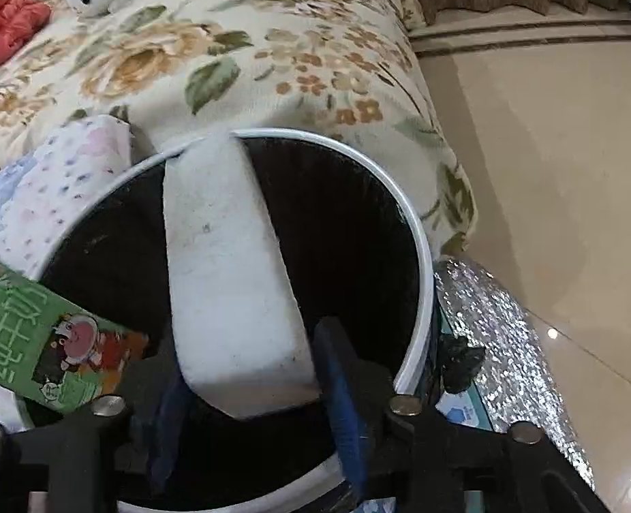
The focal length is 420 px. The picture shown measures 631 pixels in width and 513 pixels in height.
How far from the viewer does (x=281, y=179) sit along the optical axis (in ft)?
0.775

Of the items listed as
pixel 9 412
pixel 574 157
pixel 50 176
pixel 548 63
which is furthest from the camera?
pixel 548 63

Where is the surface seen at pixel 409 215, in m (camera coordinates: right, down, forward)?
(0.039, -0.016, 0.169)

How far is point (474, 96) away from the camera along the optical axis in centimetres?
101.0

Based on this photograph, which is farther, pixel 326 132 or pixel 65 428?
pixel 326 132

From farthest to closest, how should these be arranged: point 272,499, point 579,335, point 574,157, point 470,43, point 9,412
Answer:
point 470,43, point 574,157, point 579,335, point 9,412, point 272,499

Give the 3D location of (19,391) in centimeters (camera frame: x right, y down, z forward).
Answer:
(-11.3, 5.7, 12.9)

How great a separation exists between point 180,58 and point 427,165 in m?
0.277

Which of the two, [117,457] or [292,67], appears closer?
[117,457]

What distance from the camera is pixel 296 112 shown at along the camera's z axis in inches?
14.48

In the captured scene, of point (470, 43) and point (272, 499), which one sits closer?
point (272, 499)

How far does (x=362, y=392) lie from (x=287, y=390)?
0.062ft

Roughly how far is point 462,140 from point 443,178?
584 mm

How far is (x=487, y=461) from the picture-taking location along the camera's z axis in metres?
0.071

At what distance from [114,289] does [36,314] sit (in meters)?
0.099

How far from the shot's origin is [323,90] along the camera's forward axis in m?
0.369

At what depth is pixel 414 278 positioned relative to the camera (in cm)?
16.6

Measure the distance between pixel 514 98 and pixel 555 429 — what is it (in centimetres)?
89.5

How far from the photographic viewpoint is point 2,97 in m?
0.502

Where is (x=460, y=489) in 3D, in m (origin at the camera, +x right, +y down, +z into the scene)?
(0.026, 0.040, 0.061)

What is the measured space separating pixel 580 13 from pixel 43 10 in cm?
183.1

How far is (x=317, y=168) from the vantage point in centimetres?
22.0

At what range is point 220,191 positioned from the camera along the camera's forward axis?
0.389 feet
